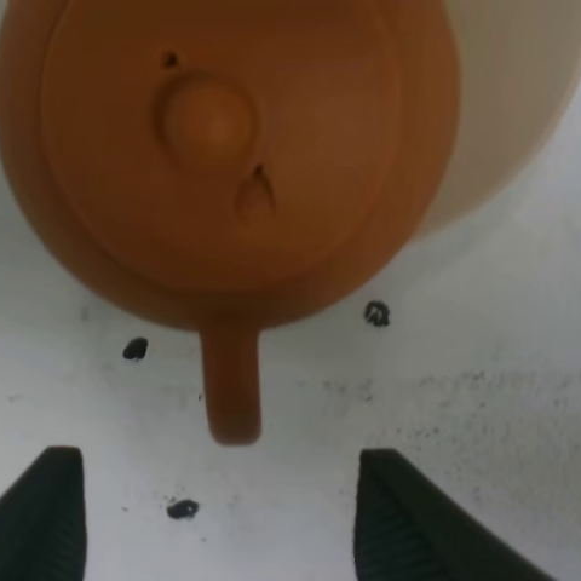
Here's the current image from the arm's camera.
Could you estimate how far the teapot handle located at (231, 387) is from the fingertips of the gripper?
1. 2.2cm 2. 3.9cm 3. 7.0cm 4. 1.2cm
1
